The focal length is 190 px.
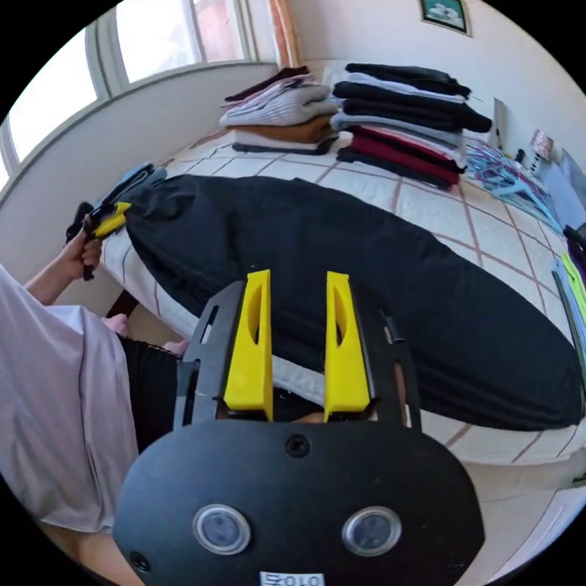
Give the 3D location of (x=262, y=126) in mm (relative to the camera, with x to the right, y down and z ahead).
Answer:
(-109, -567, 527)

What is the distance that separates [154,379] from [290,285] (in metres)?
0.283

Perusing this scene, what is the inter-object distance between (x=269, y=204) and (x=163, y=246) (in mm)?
225

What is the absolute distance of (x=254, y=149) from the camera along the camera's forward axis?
24.61 inches

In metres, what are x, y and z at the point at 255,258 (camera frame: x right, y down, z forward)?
(-0.057, -0.054, 0.297)

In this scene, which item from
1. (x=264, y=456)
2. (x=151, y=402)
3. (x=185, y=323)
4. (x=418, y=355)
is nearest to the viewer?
(x=264, y=456)

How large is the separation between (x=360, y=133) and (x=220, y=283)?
546 millimetres

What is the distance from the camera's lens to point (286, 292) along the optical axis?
26.3cm

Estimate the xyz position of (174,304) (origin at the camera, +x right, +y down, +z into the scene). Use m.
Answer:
(-0.229, 0.021, 0.341)

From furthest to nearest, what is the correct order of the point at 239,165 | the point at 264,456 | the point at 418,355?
the point at 239,165 > the point at 418,355 > the point at 264,456

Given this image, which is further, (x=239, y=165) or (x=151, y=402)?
(x=239, y=165)

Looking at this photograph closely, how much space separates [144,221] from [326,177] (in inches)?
18.53

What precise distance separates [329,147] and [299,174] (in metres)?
0.233

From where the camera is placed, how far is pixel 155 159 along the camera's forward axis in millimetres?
849

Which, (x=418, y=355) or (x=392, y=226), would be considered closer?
(x=418, y=355)

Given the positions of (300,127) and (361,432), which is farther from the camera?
(300,127)

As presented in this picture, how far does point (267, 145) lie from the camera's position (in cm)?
58.9

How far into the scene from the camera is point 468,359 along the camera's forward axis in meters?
0.178

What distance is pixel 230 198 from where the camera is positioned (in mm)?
380

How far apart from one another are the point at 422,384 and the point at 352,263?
0.184 m

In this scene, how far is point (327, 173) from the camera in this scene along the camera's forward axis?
47.6 centimetres

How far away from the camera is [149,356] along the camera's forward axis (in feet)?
0.993

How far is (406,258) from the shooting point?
0.257m
